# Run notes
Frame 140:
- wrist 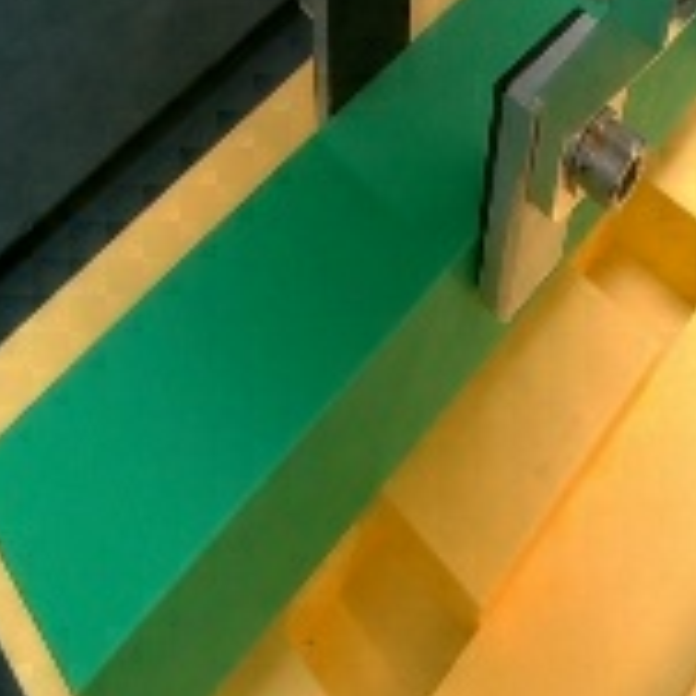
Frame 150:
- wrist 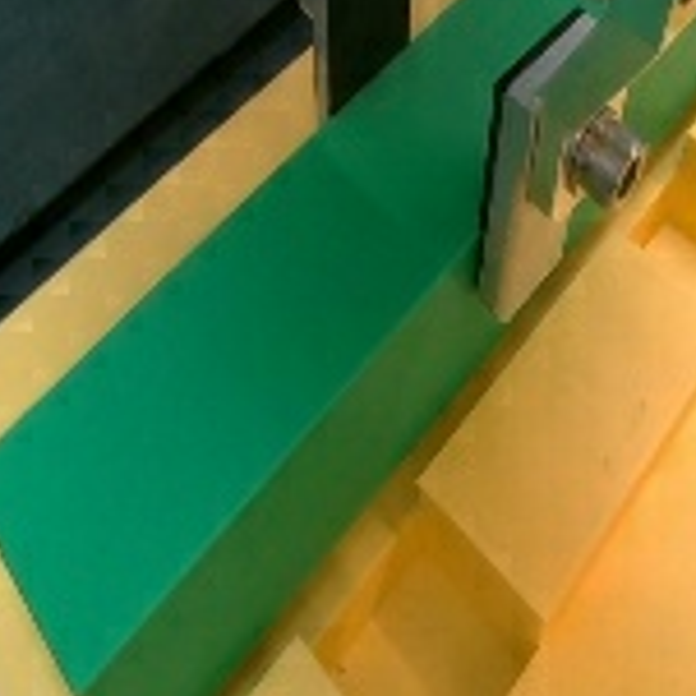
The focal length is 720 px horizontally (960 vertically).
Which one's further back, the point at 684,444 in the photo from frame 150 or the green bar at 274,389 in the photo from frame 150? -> the point at 684,444 in the photo from frame 150
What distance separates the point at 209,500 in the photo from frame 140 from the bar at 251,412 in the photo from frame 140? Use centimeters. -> ~1.2 cm
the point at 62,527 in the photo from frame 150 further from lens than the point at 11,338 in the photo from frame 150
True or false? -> false
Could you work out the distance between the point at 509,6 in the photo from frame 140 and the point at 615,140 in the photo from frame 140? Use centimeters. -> ~5.9 cm
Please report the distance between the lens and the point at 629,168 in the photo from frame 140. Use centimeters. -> ~10.2 cm
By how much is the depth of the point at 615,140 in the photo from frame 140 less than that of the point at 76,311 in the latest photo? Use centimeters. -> 7.7 cm
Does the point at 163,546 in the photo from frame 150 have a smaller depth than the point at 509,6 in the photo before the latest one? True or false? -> true
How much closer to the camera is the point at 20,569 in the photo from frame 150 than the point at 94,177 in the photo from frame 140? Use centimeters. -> 19.0 cm
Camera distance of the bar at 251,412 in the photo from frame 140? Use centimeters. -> ~11.4 cm
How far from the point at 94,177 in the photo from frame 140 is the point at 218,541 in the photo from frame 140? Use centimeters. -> ~21.9 cm
